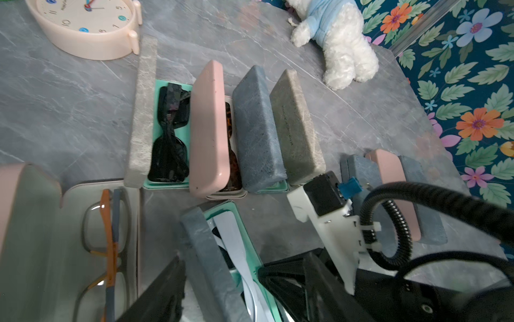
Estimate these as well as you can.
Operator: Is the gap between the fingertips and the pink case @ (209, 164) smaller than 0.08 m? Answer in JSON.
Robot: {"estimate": false}
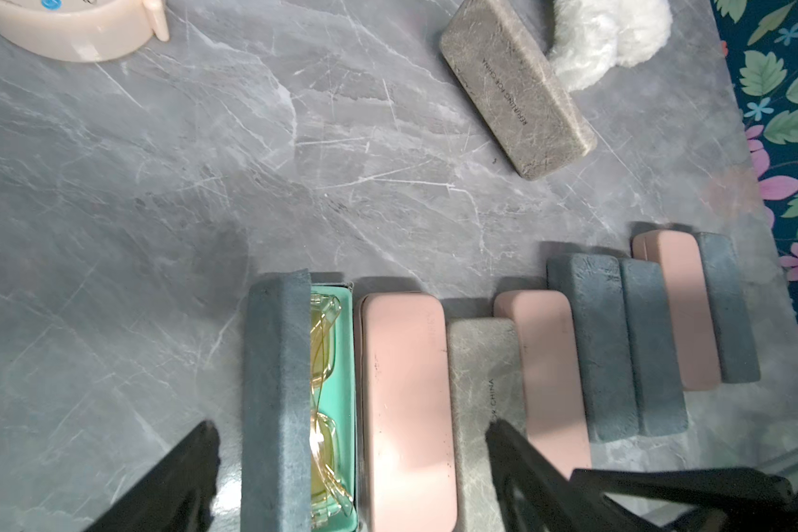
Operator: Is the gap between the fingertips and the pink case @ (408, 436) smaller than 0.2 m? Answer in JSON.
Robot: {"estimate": true}
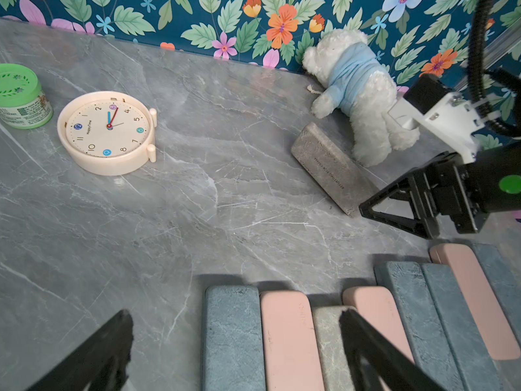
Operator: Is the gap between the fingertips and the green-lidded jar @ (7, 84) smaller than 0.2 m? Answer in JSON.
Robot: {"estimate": false}
